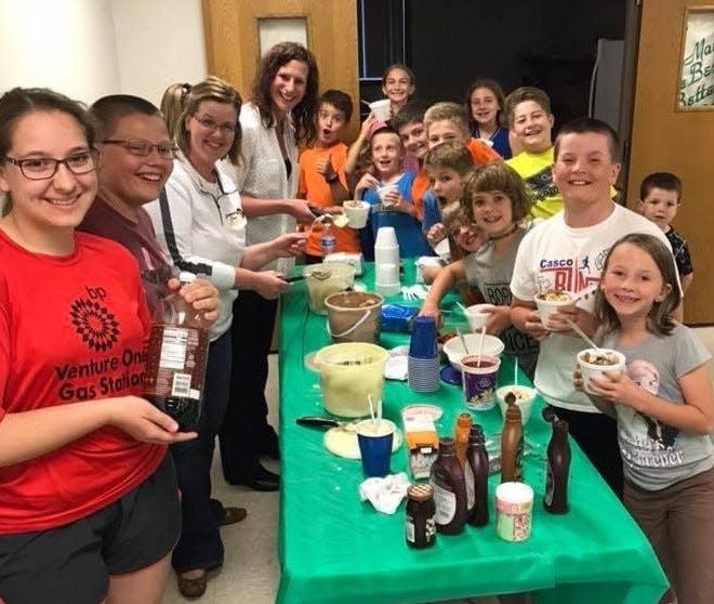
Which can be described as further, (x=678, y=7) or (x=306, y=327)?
(x=678, y=7)

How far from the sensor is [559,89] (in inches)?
278

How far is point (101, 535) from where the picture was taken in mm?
1341

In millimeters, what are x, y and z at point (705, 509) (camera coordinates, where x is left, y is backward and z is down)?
(-888, -1740, 527)

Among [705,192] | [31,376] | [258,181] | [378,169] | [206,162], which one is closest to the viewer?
[31,376]

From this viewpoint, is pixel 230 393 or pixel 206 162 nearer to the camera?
pixel 206 162

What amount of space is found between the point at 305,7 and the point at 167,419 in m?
3.47

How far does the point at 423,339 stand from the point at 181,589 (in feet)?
4.18

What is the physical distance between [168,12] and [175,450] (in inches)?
117

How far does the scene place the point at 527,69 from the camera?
23.8 ft

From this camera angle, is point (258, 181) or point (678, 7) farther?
point (678, 7)

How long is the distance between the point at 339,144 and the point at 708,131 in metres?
2.34

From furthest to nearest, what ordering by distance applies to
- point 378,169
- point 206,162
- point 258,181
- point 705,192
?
1. point 705,192
2. point 378,169
3. point 258,181
4. point 206,162

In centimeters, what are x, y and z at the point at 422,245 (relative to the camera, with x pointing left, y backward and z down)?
(-32, -336, -28)

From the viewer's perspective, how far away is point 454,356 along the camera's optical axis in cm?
196

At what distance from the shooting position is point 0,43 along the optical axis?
245cm

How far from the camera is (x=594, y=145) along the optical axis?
196cm

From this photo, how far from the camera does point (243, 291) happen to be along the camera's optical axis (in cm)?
280

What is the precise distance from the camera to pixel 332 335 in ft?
7.57

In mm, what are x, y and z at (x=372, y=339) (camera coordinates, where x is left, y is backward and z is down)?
(-53, -2322, 127)

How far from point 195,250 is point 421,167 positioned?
1623 millimetres

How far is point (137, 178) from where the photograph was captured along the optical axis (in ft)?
5.56

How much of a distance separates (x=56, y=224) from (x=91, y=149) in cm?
18
